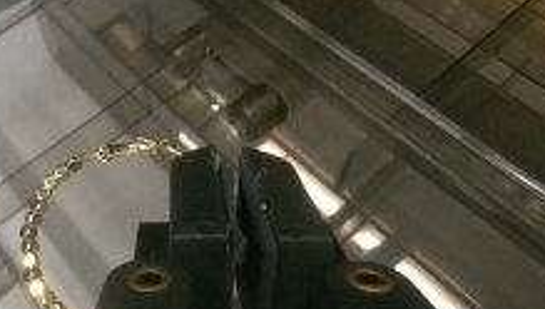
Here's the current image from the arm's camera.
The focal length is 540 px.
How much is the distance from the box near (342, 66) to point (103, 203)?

~0.123 meters

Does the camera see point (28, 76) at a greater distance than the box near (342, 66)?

yes

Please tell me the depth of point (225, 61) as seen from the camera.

~0.128 meters

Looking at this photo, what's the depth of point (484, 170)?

~0.092 meters

